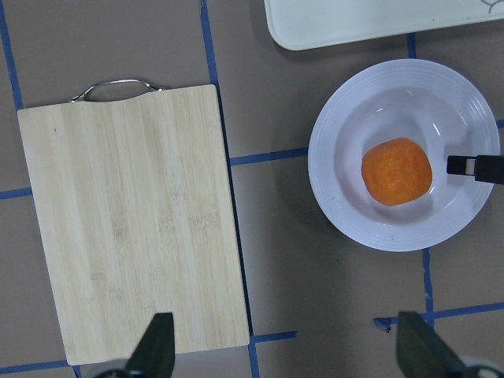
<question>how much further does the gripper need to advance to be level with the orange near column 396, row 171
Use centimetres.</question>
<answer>Something like 24 cm.</answer>
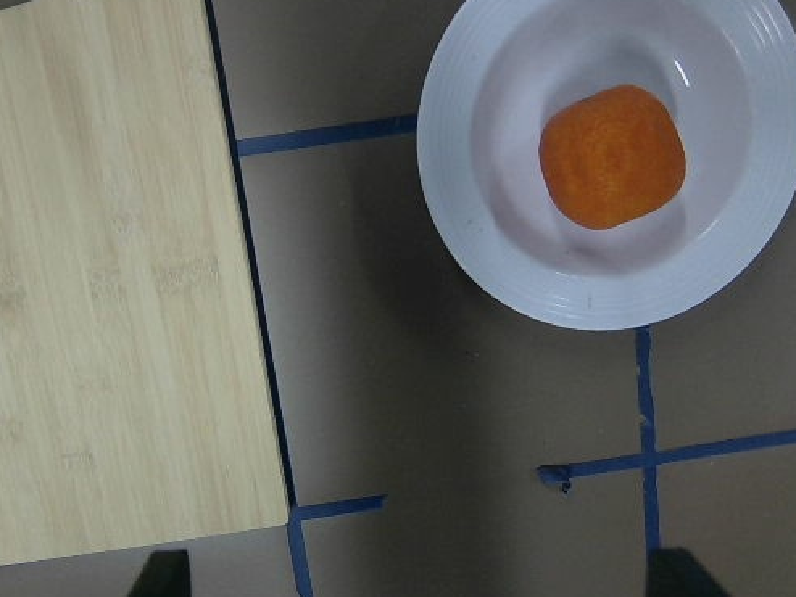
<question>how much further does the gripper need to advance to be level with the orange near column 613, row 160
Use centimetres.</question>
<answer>Something like 24 cm.</answer>
